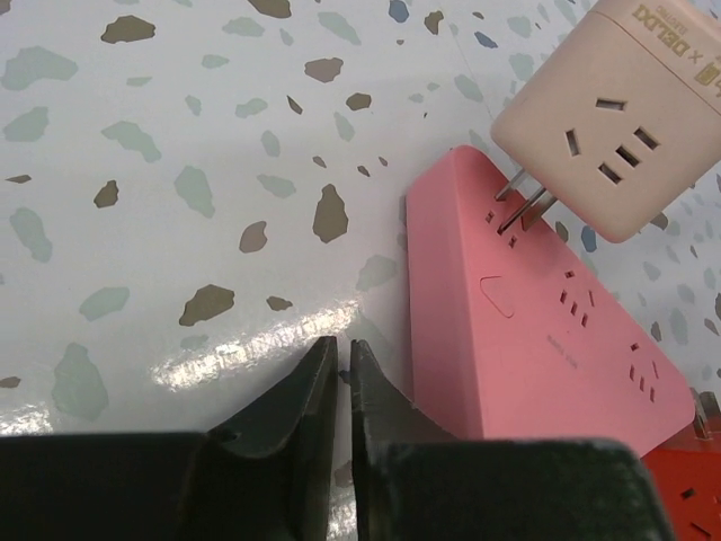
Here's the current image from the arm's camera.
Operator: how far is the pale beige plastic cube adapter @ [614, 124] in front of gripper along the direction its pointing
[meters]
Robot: ~0.03 m
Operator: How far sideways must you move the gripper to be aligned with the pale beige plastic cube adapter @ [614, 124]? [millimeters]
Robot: Right: 79 mm
